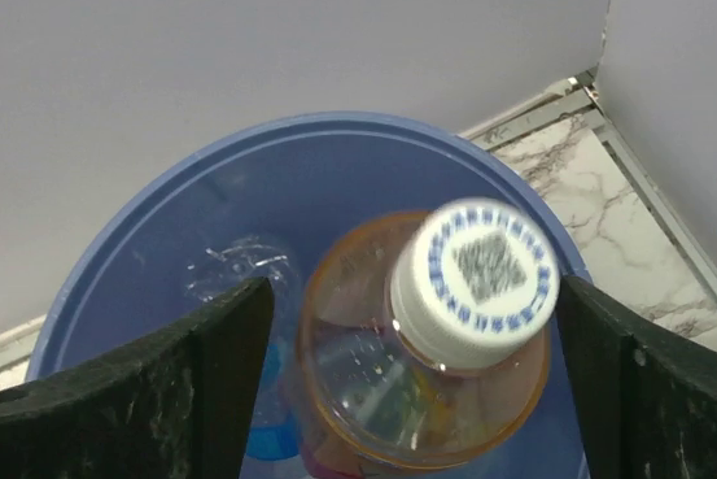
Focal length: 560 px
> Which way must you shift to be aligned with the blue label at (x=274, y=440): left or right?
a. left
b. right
a. left
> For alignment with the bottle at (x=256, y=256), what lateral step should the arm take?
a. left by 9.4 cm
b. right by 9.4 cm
a. left by 9.4 cm
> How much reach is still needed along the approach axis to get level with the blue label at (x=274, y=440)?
3.4 cm
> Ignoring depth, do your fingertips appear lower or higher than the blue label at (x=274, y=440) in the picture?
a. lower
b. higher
b. higher
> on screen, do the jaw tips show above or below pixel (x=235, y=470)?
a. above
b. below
a. above
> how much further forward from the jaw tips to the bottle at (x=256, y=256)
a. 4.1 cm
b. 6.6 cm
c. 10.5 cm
c. 10.5 cm
